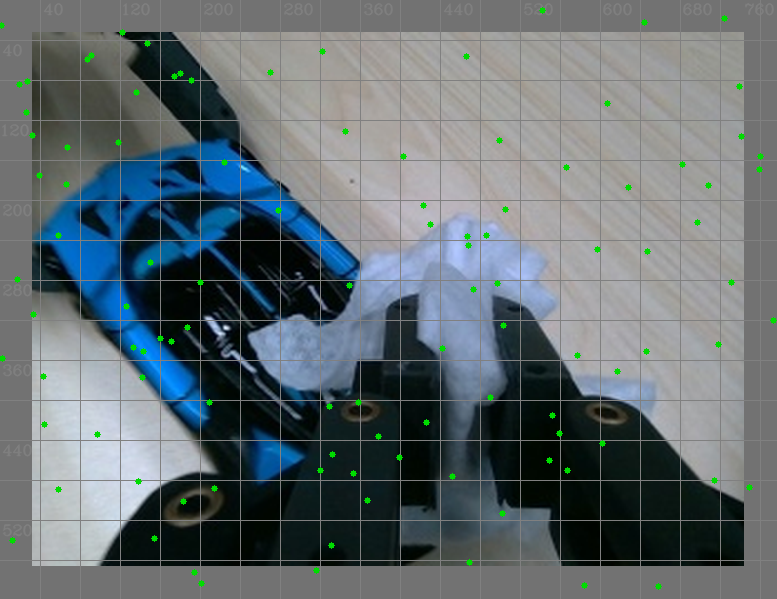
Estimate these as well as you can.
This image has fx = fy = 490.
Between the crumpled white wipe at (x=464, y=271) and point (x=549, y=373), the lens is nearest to point (x=549, y=373).
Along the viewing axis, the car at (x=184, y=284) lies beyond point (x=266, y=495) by 69mm.
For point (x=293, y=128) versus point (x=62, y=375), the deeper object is point (x=293, y=128).
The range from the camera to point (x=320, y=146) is 191mm.
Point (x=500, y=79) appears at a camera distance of 218mm.
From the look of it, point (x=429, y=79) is 215mm from the camera.
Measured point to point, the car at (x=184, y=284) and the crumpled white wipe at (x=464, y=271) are 78mm apart.
